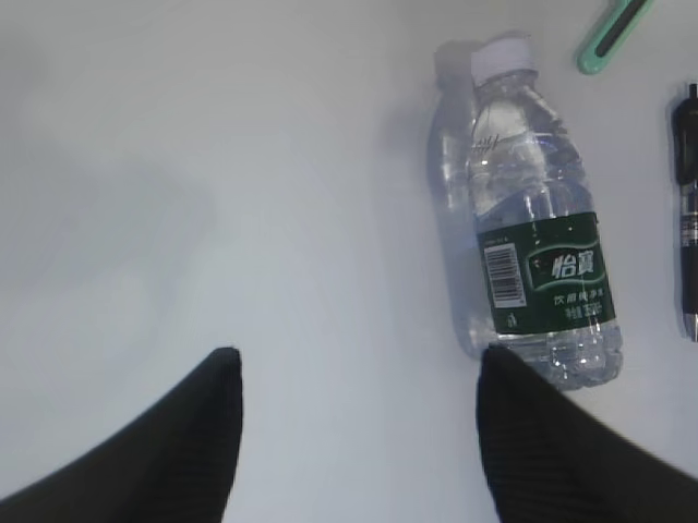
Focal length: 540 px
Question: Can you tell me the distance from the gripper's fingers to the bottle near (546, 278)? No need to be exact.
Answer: Around 6 inches to the bottle near (546, 278).

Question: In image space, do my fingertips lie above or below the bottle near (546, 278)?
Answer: In the 2D image, the fingertips are below the bottle near (546, 278).

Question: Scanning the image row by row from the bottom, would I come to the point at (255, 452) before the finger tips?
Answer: Yes.

